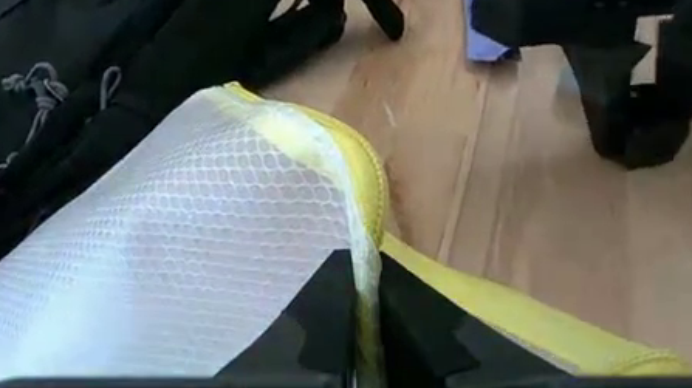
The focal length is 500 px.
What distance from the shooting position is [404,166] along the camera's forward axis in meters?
0.317

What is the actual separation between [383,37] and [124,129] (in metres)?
0.217

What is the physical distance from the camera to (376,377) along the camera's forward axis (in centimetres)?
8.6

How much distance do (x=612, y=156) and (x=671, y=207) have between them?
4.2 centimetres

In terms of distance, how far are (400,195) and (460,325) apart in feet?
0.758

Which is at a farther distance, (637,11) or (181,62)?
(181,62)

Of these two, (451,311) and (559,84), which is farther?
(559,84)

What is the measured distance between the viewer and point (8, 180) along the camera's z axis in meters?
0.272

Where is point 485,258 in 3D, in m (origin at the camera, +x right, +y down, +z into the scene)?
(0.073, 0.034, 0.270)

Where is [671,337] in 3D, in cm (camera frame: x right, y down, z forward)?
(14.6, 6.5, 23.6)

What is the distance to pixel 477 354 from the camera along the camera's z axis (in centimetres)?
6.4

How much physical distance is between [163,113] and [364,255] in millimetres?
259

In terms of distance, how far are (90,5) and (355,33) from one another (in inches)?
8.41

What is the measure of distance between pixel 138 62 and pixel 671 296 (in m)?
0.331

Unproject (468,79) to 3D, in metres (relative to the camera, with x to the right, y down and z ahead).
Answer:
(0.088, -0.083, 0.368)

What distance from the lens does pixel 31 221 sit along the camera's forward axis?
0.280 meters

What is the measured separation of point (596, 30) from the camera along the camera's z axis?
0.251 m

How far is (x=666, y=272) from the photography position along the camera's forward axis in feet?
0.846

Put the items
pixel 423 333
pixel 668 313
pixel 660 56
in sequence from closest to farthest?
pixel 423 333 < pixel 668 313 < pixel 660 56

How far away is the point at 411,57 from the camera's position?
38.9 centimetres

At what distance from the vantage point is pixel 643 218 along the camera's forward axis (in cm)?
27.9

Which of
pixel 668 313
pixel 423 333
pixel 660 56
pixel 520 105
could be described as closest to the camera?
pixel 423 333

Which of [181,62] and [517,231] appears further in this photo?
[181,62]
